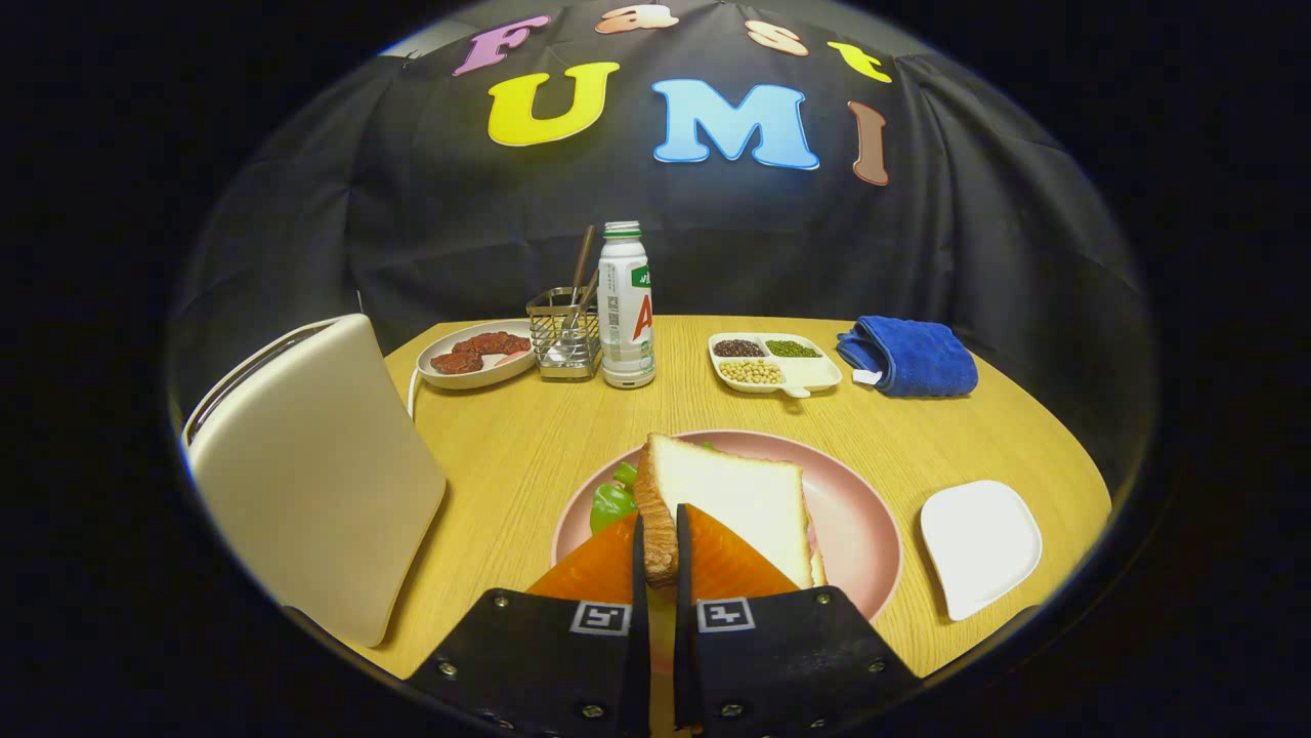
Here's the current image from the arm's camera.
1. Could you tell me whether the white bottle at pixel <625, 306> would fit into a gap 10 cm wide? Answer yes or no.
Yes
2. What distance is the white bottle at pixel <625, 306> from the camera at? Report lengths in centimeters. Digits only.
33.5
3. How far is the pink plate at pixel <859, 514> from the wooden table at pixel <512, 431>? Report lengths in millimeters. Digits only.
317
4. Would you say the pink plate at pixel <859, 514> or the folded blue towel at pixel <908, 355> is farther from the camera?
folded blue towel
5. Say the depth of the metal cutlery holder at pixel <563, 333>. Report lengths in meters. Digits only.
0.385
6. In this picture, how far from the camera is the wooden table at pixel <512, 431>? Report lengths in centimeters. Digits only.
31.1
